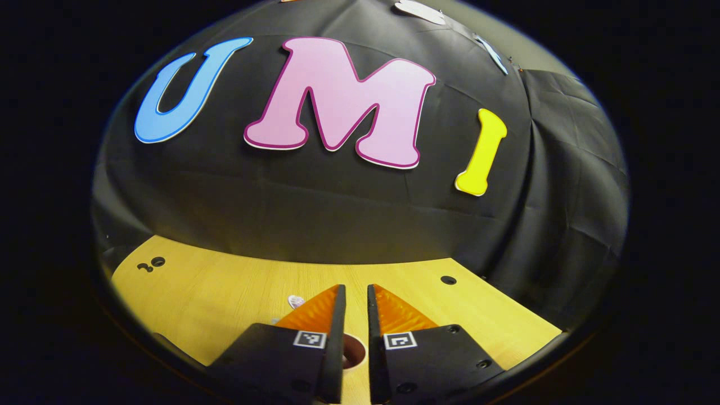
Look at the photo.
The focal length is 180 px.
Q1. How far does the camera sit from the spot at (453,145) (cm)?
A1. About 38.0 cm.

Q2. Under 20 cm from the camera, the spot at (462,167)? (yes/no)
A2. no

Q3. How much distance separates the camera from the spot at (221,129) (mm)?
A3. 240 mm or so.

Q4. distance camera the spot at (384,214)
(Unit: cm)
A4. Somewhere near 42.6 cm.

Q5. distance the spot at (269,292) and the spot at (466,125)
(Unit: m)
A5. roughly 0.652 m

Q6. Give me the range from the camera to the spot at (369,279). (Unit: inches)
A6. The camera is 17.3 in from the spot at (369,279).

